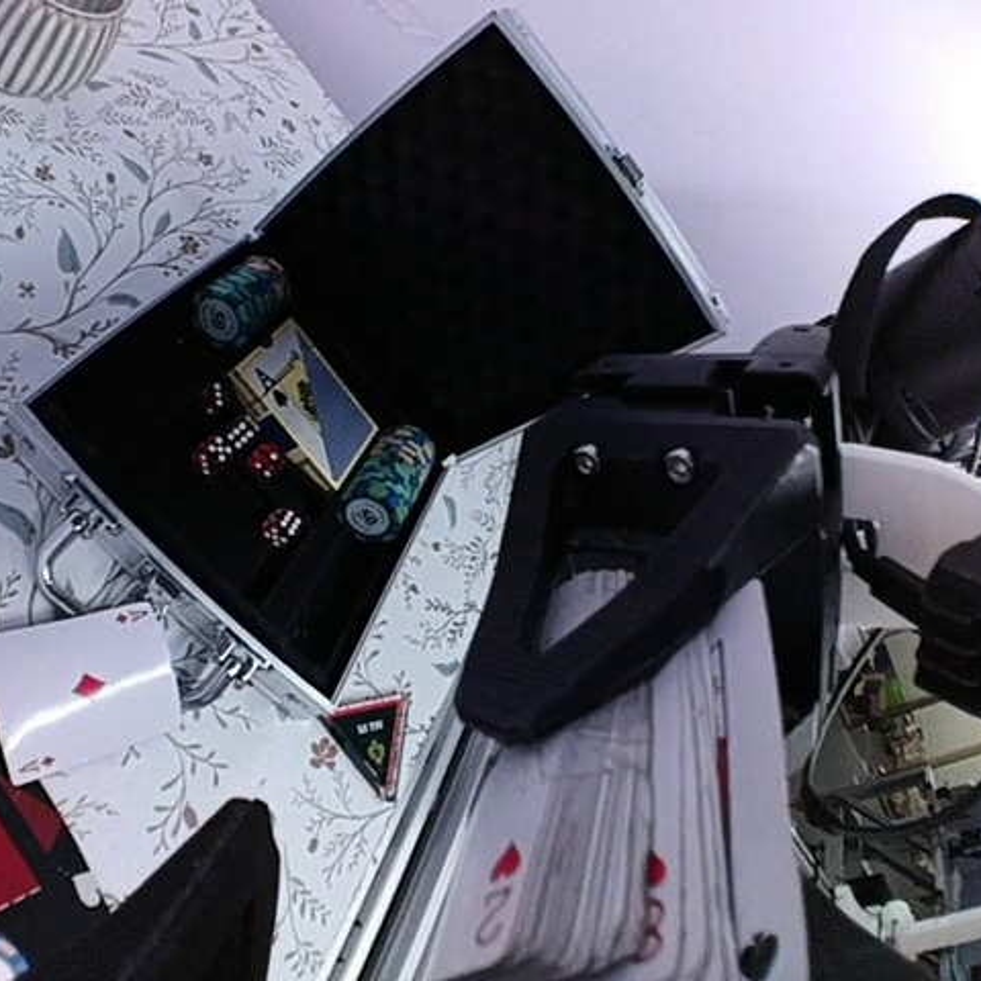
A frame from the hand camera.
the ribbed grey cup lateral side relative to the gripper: left
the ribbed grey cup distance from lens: 28.1 cm
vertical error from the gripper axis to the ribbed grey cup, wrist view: up by 18.8 cm
